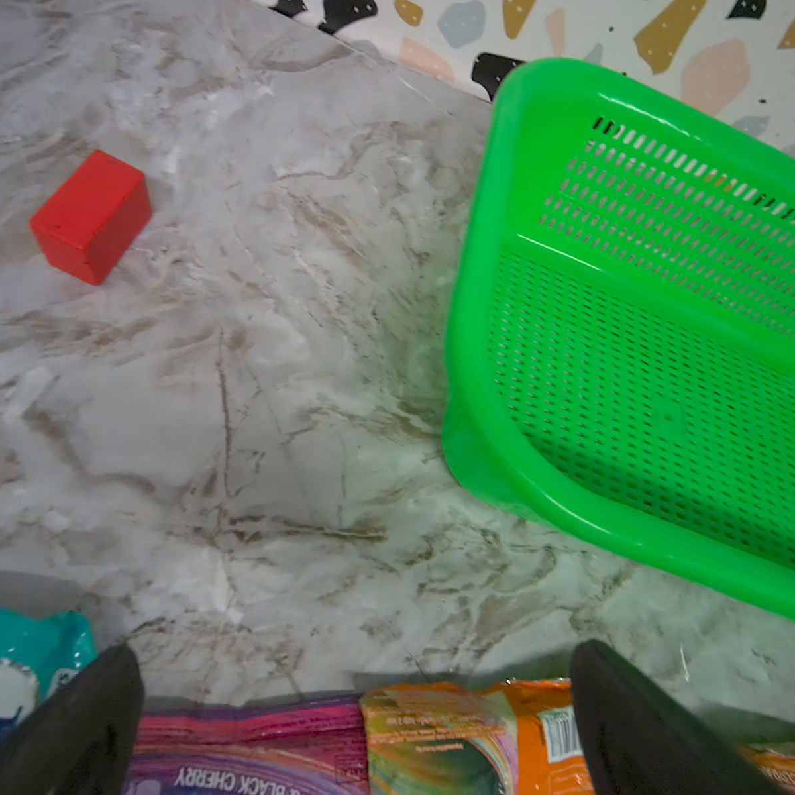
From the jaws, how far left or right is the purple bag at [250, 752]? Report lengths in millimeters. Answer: left by 41 mm
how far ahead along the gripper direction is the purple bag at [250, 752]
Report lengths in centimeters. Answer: about 3.7 cm
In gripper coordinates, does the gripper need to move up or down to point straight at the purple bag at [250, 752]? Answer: down
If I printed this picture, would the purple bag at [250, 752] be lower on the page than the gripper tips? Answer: yes
